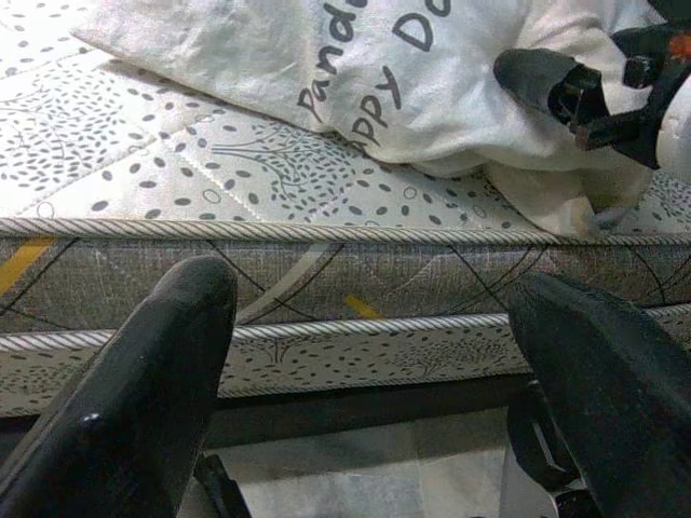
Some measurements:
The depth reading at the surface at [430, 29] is 25 centimeters.
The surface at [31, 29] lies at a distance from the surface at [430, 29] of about 28 centimeters.
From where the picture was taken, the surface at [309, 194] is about 28 centimeters away.
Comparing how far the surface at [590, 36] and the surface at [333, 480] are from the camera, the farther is the surface at [333, 480].
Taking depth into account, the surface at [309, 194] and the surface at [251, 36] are 10 centimeters apart.
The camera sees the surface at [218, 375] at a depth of 9 centimeters.
